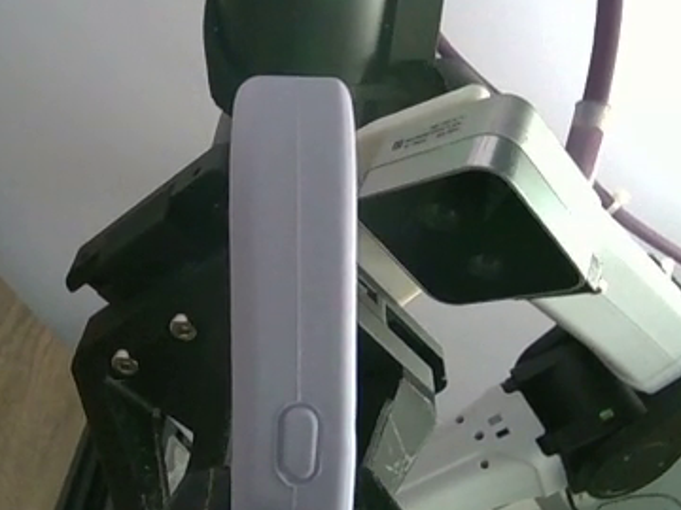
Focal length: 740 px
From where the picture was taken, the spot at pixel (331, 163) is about 0.075 m away.
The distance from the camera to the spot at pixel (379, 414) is 0.203 m.
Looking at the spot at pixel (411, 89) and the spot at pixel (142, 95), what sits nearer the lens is the spot at pixel (411, 89).
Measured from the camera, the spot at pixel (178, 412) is 0.170 m away.
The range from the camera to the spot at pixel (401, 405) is 0.203 m.
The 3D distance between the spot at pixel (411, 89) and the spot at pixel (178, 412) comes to 0.142 m.
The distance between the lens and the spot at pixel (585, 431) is 0.468 m.
